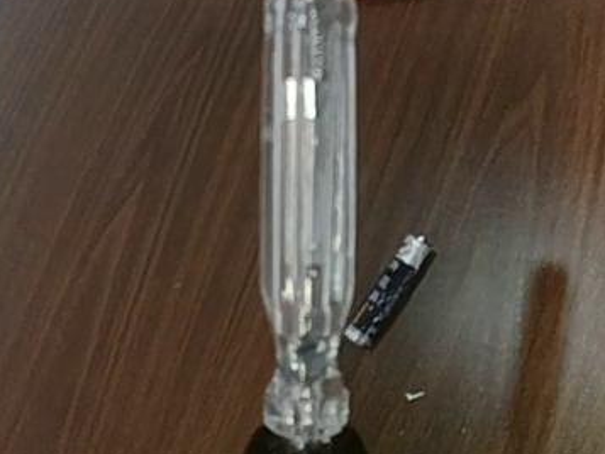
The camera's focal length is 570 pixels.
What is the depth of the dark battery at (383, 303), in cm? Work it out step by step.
True size ≈ 4.3 cm
Edges: (356, 344), (425, 240)
Apparent size = √((425 − 356)² + (344 − 240)²) = 125 px
Depth = focal length × true size / apparent size = 570 × 4.3 / 125 = 19.6 cm
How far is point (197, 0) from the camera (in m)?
0.336
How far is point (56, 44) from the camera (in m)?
0.423
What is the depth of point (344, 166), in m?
0.081
